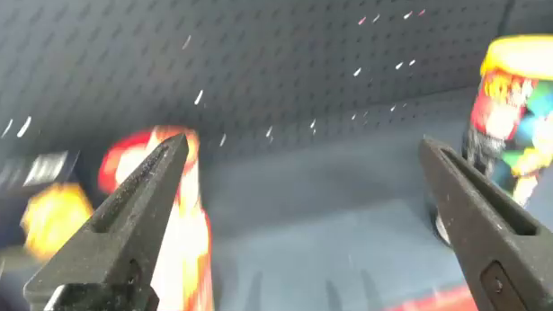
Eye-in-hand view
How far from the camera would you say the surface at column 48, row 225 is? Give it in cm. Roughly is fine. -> 35 cm.
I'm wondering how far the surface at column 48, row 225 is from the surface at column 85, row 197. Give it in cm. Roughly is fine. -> 6 cm.
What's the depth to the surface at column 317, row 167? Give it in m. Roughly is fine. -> 0.45 m.
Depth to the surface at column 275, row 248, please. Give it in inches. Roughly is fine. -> 13 in.
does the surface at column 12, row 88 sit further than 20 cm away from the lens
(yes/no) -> Yes.
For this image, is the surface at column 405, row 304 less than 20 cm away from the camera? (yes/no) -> No.
